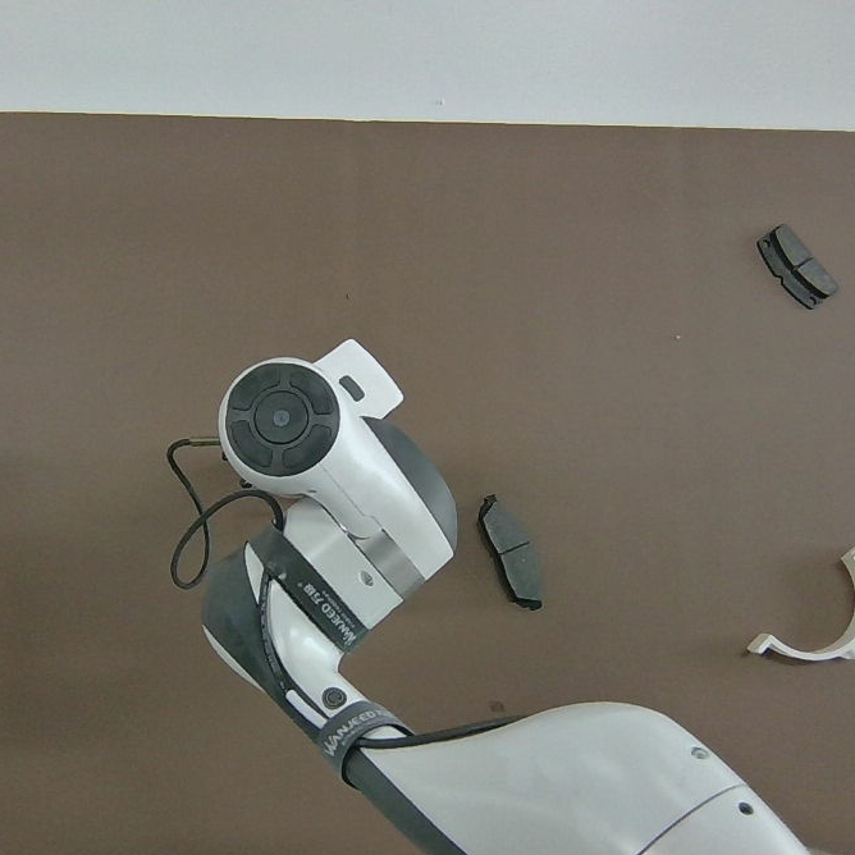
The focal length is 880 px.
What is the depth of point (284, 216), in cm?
92.0
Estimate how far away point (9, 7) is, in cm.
94.4
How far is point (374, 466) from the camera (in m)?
0.53
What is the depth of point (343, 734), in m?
0.49
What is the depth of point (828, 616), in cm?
86.2
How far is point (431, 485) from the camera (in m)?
0.55
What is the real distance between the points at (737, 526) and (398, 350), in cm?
38.3
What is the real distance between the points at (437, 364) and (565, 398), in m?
0.14
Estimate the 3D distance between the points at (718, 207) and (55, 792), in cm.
89.1
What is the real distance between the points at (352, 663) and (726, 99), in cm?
71.5
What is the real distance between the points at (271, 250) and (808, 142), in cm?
58.1
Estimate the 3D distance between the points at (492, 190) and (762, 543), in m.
0.45
